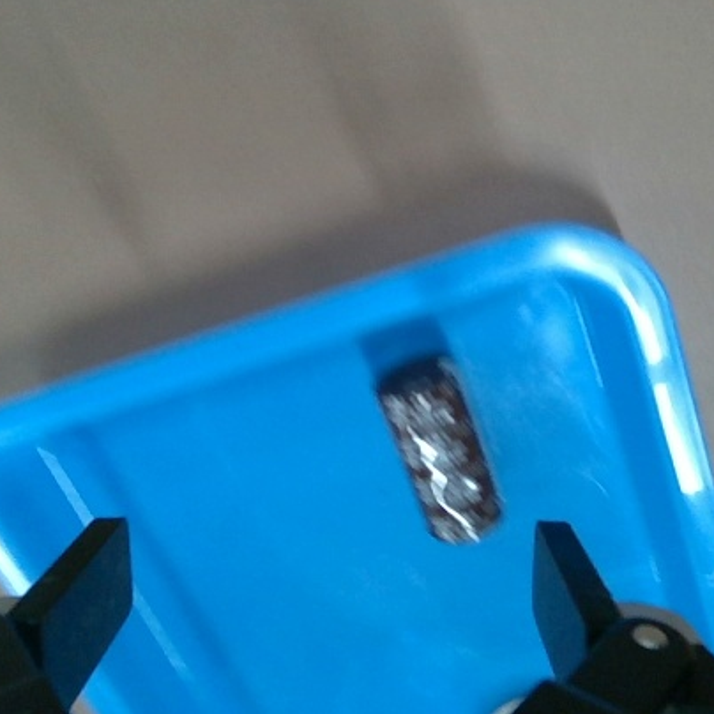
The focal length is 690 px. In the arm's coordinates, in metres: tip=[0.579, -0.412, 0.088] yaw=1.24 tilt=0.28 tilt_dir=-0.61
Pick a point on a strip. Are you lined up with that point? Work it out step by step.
Strip: at (439, 456)
Where the gripper would land: (365, 383)
Error right in the picture: about 0.026 m
Error up in the picture: about -0.012 m
Picture right, in the arm's axes = (cos(yaw), sin(yaw)) = (cos(1.24), sin(1.24)) = (0.325, 0.946)
Picture up, in the arm's axes = (-sin(yaw), cos(yaw)) = (-0.946, 0.325)
Move = error right * picture right + error up * picture up = 0.026 * (0.325, 0.946) + (-0.012) * (-0.946, 0.325) = (0.020, 0.021) m
Target = tip + move = (0.579, -0.412) + (0.020, 0.021) = (0.599, -0.391) m
Distance to move = sqrt(0.020^2 + 0.021^2) = 0.029 m
Lined up (within 0.02 m)? 0.029 >= 0.02, so no
